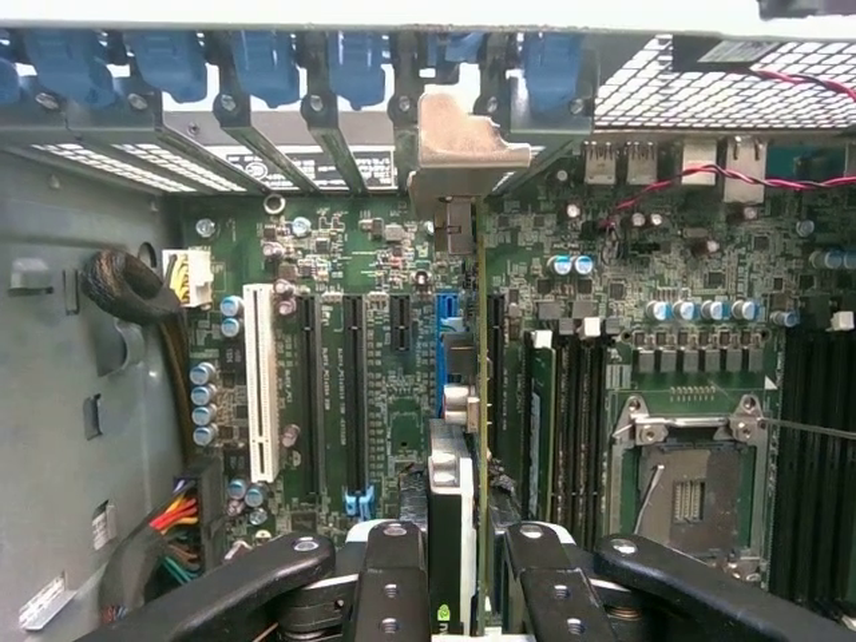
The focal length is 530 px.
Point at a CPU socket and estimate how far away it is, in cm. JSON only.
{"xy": [690, 495], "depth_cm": 24.9}
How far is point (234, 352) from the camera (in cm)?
23.0
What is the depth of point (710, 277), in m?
0.238
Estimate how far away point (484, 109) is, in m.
0.124
